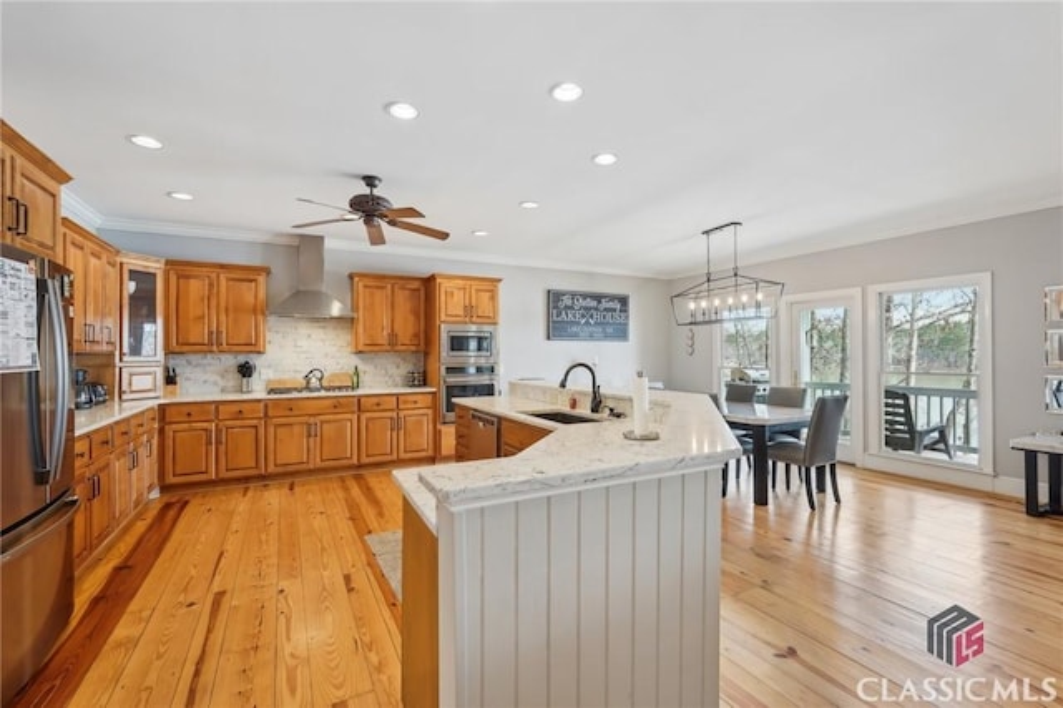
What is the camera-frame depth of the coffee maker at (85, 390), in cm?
380.9
